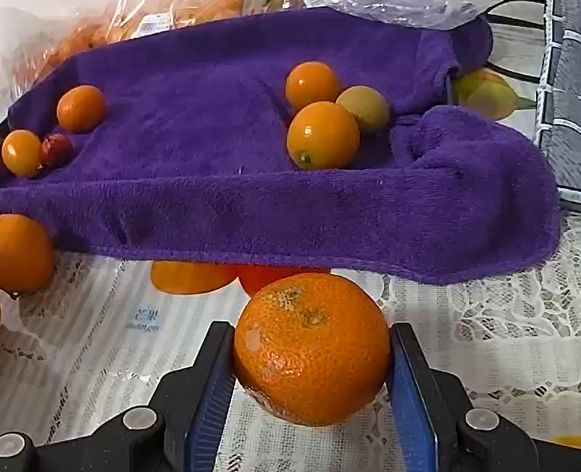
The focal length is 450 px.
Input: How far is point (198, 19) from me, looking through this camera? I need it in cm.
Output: 38.0cm.
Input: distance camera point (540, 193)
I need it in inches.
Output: 5.9in.
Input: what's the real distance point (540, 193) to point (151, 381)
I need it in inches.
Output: 6.4in.
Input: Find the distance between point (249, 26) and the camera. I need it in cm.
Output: 32.0cm.
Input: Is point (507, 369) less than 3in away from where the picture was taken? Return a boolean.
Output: False
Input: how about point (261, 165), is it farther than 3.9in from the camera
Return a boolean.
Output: True
